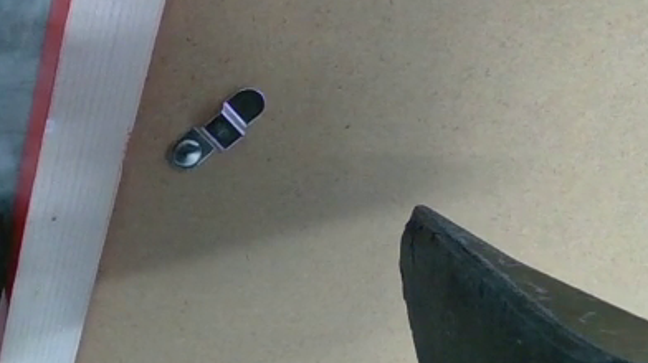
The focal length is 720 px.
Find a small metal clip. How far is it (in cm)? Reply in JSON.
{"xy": [209, 139], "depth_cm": 15.4}
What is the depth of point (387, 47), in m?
0.159
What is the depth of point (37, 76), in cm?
14.0
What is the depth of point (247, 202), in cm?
16.8
